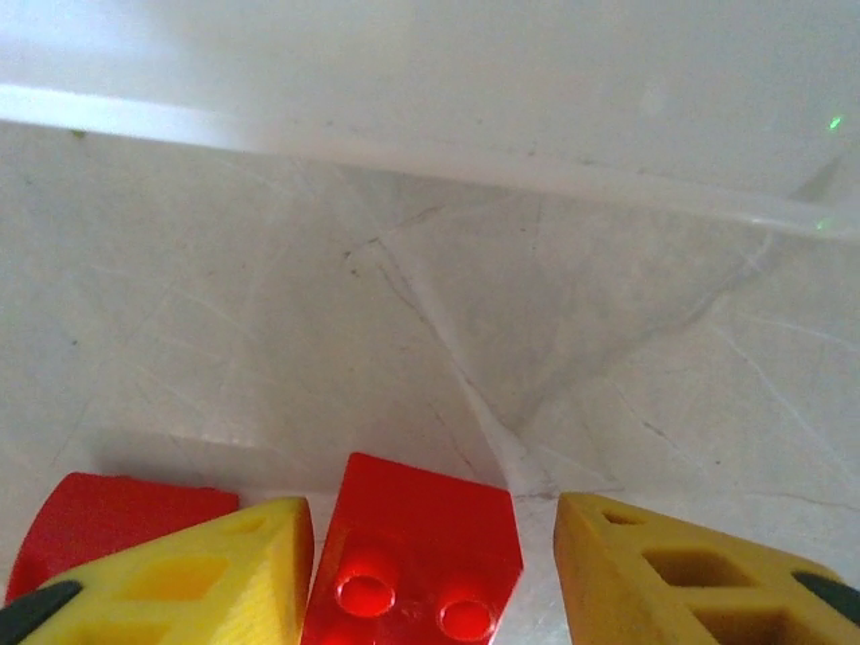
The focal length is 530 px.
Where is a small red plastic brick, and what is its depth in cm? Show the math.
Pixel: (419, 531)
Opposite edges: (324, 546), (511, 594)
Apparent size = sqrt((511 - 324)**2 + (594 - 546)**2) = 193 px
True size ~ 3.1 cm
Distance from the camera = focal length * true size / apparent size = 530 * 3.1 / 193 = 8.5 cm
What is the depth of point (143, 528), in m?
0.09
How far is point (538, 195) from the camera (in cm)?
8.2
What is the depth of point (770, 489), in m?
0.10
